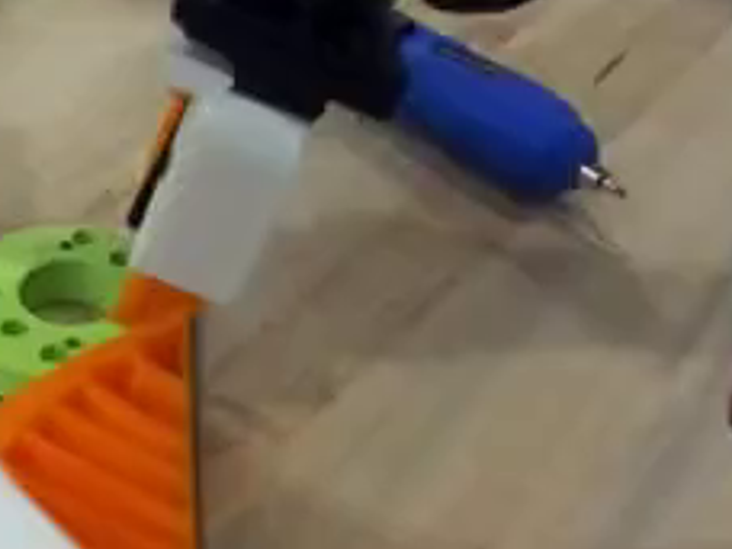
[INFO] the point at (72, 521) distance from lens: 14.0 cm.
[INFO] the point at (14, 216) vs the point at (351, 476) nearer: The point at (351, 476).
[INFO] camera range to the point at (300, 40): 32.7 cm.
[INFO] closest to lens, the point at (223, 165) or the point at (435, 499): The point at (223, 165).
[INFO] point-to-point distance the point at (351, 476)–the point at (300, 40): 15.1 cm.
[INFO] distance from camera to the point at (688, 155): 62.6 cm.
